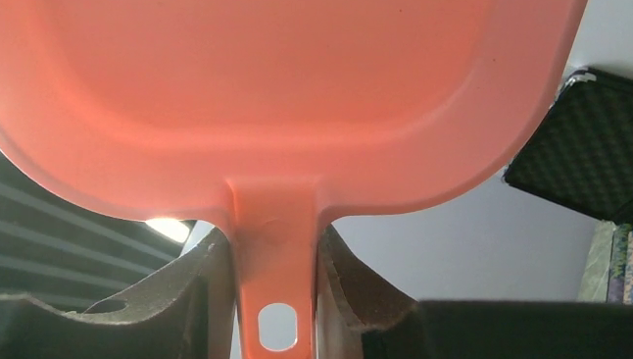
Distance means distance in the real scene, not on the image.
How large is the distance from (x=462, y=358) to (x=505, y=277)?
42.41 inches

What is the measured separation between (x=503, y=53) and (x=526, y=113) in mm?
17

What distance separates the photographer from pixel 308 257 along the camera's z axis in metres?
0.124

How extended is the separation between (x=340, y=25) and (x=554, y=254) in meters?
1.062

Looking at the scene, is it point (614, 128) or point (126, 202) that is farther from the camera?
point (614, 128)

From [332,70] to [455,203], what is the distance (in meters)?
1.008

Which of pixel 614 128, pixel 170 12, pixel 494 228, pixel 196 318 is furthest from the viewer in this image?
pixel 494 228

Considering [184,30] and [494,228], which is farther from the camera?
[494,228]

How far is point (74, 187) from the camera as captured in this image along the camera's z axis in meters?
0.107

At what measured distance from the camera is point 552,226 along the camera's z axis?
3.360ft

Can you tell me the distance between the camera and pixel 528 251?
1.012 m

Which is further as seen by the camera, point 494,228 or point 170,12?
point 494,228

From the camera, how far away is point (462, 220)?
1.051 meters

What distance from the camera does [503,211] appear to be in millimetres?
1046

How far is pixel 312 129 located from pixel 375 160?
2.1 cm

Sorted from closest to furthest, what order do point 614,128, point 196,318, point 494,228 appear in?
point 196,318, point 614,128, point 494,228

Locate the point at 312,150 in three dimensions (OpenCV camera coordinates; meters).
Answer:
(-0.001, -0.009, 0.126)

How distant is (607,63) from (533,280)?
572 mm

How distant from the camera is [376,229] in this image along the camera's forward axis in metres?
1.068

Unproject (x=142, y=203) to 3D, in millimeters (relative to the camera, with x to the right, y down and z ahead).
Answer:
(-47, 6, 112)

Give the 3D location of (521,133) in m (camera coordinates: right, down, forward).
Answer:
(0.053, -0.012, 0.112)

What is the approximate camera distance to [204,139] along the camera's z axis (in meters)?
0.123

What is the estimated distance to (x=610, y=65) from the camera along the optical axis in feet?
1.902
